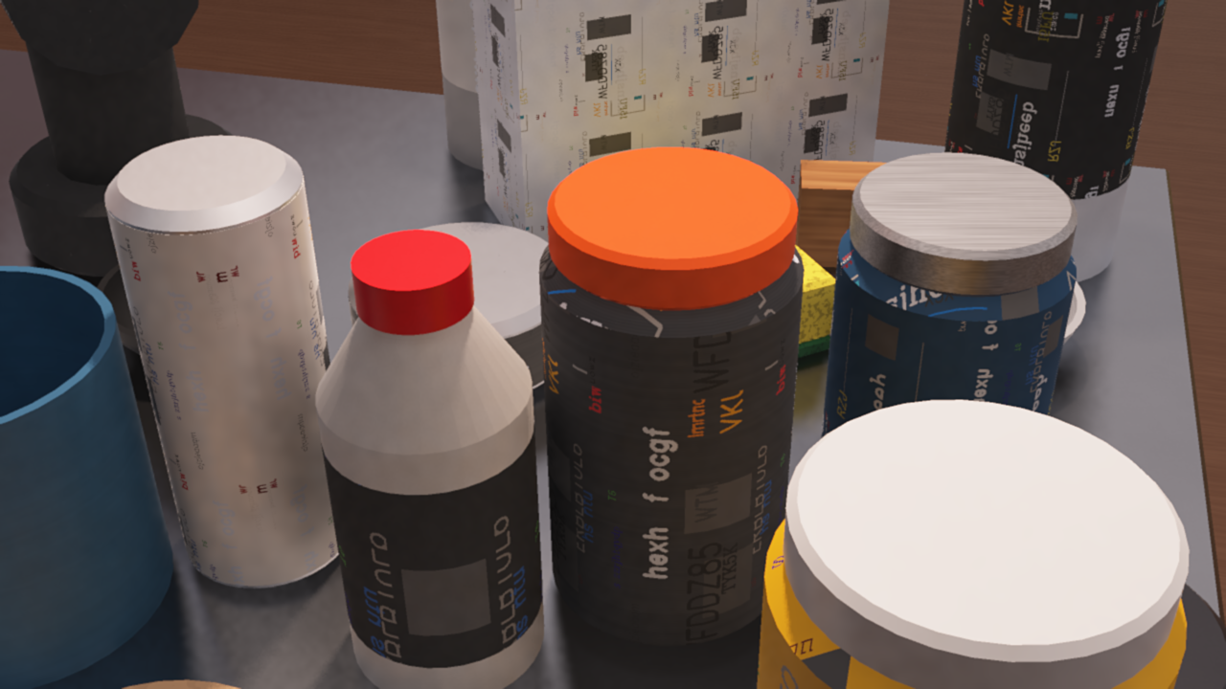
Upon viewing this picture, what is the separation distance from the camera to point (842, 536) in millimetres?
264

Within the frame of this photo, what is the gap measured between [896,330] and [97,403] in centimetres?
22.4

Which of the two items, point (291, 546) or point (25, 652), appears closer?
point (25, 652)

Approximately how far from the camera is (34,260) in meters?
0.62

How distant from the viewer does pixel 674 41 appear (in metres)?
0.58

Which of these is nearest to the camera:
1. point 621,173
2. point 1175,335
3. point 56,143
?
point 621,173

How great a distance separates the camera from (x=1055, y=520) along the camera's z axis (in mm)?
268

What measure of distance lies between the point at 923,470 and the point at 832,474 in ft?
0.06

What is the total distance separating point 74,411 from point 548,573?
15.1 centimetres

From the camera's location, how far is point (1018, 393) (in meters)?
0.42

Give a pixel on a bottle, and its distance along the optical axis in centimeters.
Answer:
(432, 475), 36.1 centimeters

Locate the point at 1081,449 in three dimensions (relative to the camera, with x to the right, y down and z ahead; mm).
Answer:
(94, 21, 285)

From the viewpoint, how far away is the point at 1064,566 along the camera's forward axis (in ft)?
0.84

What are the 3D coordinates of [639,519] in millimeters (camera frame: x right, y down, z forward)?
(7, 48, 391)

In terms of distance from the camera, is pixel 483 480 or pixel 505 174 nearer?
pixel 483 480

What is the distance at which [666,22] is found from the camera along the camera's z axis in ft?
1.88

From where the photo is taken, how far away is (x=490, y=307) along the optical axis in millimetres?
517

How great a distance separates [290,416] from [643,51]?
0.24 metres
